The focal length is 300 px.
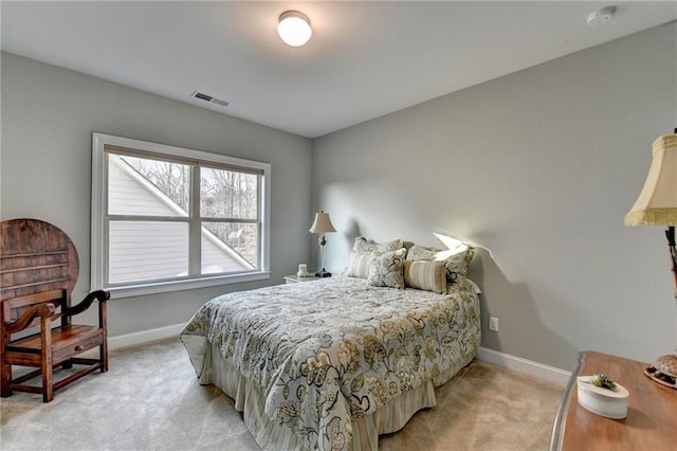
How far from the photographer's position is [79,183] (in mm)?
2801

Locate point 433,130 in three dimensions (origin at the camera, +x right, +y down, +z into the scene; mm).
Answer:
(1028, -1028, 3238)

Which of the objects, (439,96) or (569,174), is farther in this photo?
(439,96)

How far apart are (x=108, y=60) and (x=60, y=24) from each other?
44 centimetres

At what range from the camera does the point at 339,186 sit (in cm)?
429

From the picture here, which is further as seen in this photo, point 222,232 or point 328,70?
point 222,232

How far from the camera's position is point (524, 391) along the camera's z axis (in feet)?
7.49

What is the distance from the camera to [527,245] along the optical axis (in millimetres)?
2596

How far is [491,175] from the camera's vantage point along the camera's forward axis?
2.82m

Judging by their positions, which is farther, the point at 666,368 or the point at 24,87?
the point at 24,87

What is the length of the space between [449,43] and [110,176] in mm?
3325

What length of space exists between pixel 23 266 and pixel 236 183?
2142 millimetres

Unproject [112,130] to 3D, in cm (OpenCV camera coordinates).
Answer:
(-224, -94, 295)

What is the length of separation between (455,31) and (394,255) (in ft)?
6.14

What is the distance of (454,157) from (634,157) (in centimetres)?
133

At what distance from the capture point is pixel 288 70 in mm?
2676

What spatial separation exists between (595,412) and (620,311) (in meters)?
1.73

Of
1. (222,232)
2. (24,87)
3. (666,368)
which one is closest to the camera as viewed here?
(666,368)

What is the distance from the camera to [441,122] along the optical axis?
317 cm

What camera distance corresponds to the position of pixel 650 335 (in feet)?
6.79

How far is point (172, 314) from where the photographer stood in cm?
335

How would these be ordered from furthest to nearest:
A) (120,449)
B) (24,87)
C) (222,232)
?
(222,232)
(24,87)
(120,449)

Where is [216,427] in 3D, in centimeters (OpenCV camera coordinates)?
(-75, 125, 184)
